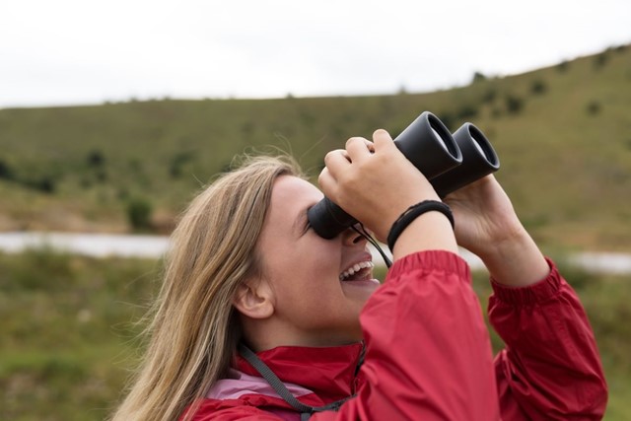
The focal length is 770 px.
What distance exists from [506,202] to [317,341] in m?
0.56

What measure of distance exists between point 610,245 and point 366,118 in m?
23.5

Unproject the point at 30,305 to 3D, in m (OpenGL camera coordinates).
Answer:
(-2.87, -0.95, -7.70)

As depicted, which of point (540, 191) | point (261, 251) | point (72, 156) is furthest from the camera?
point (72, 156)

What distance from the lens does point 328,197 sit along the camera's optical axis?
1.46m

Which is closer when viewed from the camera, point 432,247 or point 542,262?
point 432,247

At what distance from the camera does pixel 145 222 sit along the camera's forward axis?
17.2 metres

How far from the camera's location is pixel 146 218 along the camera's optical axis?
17188 mm

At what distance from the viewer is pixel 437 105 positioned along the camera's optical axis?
110ft

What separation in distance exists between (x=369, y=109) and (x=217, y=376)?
120 feet

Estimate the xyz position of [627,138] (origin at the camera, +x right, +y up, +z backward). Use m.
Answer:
(9.96, 2.30, -24.44)

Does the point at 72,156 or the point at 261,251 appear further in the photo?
the point at 72,156

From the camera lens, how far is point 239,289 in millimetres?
1662

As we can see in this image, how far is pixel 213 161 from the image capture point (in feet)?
108

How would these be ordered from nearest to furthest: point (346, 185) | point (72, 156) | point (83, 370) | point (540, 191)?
1. point (346, 185)
2. point (83, 370)
3. point (540, 191)
4. point (72, 156)

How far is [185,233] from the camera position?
177 cm

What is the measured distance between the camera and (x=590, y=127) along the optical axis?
25.5 m

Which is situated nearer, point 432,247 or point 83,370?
point 432,247

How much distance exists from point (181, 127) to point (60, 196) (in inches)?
637

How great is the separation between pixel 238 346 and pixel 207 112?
38497 millimetres

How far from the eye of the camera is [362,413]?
119cm

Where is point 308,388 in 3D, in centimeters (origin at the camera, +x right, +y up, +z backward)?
(-2, -36, -156)

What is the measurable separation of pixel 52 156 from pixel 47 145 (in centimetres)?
215
